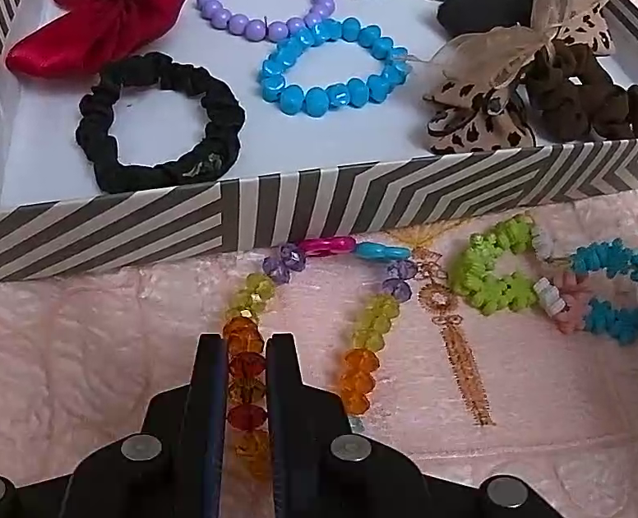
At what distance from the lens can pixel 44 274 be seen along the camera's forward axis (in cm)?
13.5

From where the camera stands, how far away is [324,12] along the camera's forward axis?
0.218 m

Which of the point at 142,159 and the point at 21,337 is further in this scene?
the point at 142,159

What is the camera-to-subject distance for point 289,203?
13.3cm

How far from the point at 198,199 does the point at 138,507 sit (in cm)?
7.6

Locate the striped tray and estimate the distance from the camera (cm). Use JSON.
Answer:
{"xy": [101, 236], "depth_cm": 12.5}

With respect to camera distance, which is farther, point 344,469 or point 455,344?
point 455,344

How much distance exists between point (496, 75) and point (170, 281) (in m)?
0.135

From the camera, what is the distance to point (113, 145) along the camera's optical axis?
0.522ft

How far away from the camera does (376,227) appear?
15.7 cm

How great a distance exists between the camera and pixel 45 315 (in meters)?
0.133

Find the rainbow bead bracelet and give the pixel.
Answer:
[315,310]

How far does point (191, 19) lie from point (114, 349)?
160 millimetres

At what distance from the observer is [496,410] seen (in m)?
0.138

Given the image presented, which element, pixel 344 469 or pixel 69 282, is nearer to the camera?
pixel 344 469

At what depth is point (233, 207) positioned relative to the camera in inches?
5.07

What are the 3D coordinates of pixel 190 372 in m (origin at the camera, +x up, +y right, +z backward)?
(-0.031, -0.035, -0.133)

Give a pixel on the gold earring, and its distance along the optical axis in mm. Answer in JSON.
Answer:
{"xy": [455, 335], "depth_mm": 151}

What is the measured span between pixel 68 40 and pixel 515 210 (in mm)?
183

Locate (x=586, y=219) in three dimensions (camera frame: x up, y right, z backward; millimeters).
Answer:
(14, 107, -181)
